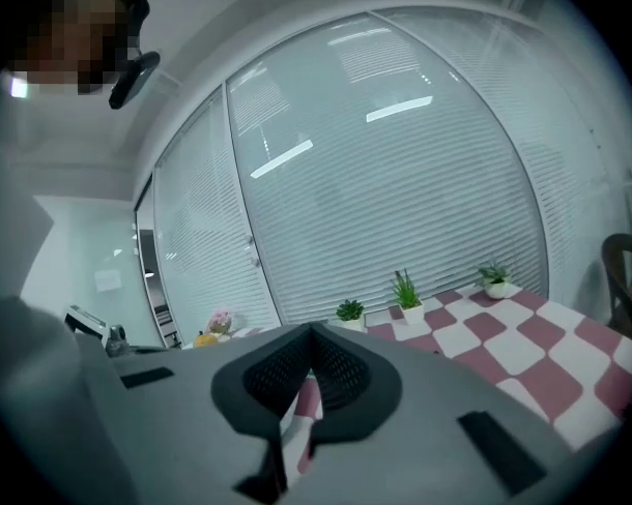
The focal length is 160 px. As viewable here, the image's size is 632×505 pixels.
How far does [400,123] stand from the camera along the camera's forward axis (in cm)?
39.8

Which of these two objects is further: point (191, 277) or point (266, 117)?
point (191, 277)

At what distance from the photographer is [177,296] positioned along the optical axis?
2.916 feet

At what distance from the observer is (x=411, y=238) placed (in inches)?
16.93

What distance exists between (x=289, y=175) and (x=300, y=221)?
0.19m

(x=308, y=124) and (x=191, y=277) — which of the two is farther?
(x=191, y=277)

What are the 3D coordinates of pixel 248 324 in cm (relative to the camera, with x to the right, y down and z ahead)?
(-31.5, 33.6, 66.0)

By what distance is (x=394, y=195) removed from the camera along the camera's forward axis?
0.44 metres

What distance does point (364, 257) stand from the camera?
0.48m

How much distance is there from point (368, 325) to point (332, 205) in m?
0.38

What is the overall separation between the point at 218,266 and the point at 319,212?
0.57 meters

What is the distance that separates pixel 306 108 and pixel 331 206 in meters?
0.45

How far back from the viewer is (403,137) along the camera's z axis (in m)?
0.40

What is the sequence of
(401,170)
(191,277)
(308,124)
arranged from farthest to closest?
1. (191,277)
2. (308,124)
3. (401,170)

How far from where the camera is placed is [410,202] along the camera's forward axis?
42.2 cm

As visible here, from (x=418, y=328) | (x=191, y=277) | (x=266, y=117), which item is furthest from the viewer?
(x=191, y=277)

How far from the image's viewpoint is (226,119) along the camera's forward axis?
0.62 metres

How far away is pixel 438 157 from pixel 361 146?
25.6cm

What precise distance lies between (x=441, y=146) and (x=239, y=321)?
1070 millimetres

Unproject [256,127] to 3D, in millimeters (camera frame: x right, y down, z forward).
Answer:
(-276, -578, 583)

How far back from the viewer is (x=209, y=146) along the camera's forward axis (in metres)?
0.70

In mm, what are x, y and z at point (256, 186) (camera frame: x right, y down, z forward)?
(-247, -273, 598)

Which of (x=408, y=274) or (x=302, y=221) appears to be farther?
(x=302, y=221)
